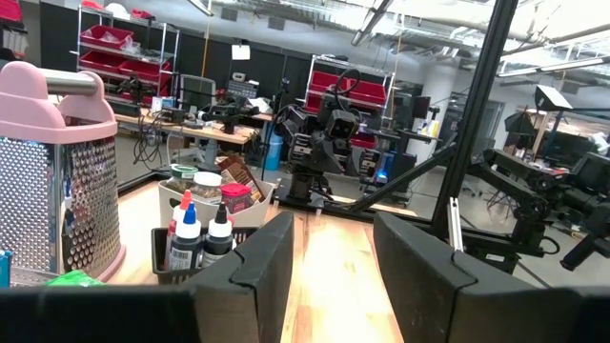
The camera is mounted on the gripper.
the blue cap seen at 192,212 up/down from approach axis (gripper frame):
Down by 11.2 cm
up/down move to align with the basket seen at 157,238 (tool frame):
Down by 15.2 cm
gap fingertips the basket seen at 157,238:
34.4 cm
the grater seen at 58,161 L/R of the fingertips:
Left
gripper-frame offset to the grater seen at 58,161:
Left by 25.8 cm, then down by 3.6 cm, then forward by 19.2 cm
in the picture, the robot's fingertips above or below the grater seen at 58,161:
Below
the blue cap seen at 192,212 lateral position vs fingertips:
Left by 14.8 cm
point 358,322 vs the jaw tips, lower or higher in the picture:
Lower
